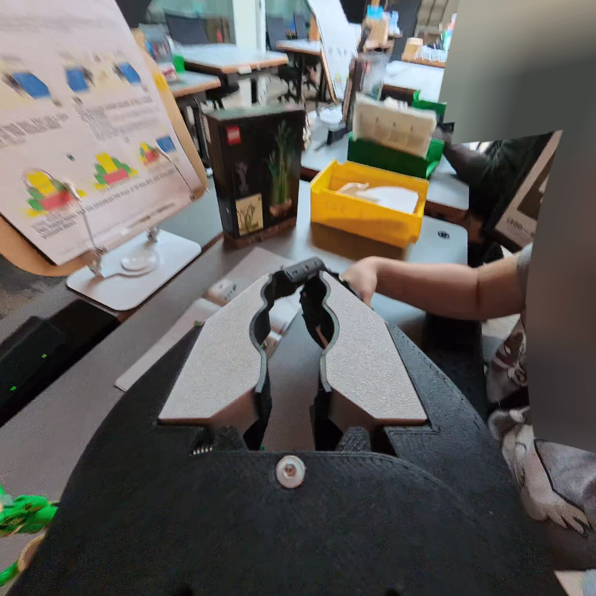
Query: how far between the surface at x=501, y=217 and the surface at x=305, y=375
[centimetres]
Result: 68.1
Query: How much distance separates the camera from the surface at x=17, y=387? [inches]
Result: 13.9
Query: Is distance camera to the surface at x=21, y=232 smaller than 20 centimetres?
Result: nope
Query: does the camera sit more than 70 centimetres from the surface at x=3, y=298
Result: yep
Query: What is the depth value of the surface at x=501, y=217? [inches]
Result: 26.2
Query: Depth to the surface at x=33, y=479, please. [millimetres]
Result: 294
